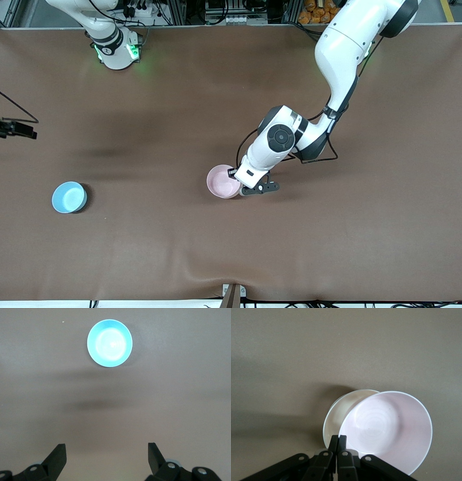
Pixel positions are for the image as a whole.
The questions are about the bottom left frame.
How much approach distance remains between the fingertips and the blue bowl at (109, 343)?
About 0.269 meters along the axis.
